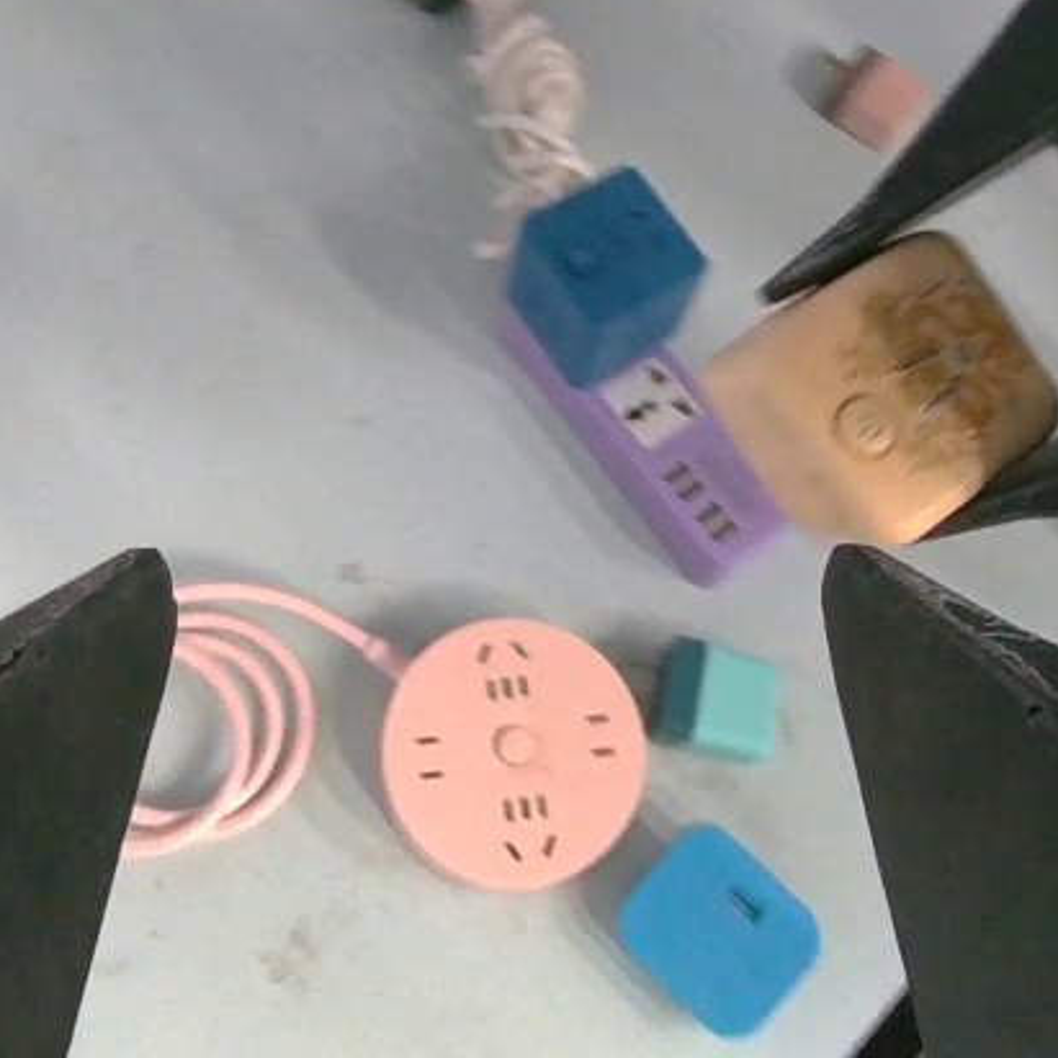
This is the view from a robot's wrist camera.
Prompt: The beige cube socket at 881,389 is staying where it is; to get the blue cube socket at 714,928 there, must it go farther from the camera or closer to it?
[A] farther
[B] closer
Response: [B] closer

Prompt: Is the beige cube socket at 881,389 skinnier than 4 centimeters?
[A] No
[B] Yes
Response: [A] No

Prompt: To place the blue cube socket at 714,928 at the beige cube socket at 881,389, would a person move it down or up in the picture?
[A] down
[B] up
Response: [B] up

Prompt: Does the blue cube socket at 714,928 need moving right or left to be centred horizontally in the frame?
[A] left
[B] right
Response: [A] left

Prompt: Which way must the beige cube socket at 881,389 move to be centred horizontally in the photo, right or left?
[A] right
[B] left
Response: [B] left

